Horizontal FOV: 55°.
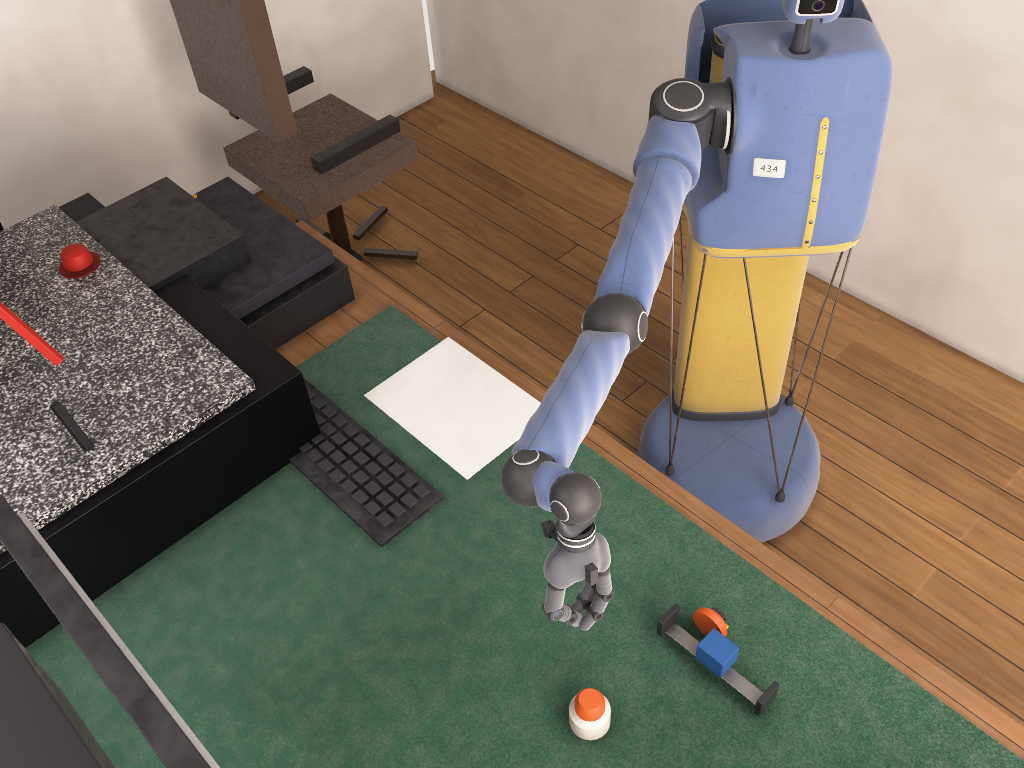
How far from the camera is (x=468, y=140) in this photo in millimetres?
4515

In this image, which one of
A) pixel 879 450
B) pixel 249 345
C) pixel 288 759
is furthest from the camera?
pixel 879 450

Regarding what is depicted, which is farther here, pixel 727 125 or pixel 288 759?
pixel 727 125

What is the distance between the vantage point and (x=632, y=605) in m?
1.975

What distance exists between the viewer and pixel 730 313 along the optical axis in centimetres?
269.3

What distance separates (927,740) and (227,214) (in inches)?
82.64

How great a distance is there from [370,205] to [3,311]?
2.492 meters

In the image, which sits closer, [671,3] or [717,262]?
[717,262]

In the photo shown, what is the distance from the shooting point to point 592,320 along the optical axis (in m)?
1.771

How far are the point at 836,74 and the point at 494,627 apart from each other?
51.39 inches

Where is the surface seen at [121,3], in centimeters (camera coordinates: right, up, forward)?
(-139.2, 135.6, 348.8)

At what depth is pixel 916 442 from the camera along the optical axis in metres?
3.169

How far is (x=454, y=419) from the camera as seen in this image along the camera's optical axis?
7.675 feet

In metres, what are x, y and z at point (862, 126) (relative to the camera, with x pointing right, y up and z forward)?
(0.734, 0.539, 2.049)

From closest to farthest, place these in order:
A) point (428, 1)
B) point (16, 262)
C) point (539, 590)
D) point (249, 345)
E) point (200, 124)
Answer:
point (539, 590) → point (249, 345) → point (16, 262) → point (200, 124) → point (428, 1)

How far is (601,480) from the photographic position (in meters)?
2.194

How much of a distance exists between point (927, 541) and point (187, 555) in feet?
6.883

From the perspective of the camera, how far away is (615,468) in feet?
7.266

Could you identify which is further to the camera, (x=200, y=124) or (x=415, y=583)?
(x=200, y=124)

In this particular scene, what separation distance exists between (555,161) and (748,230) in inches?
90.41

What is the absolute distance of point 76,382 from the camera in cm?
212.7

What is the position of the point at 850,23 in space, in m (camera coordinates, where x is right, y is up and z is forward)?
(0.703, 0.748, 2.032)

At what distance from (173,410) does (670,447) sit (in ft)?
4.667
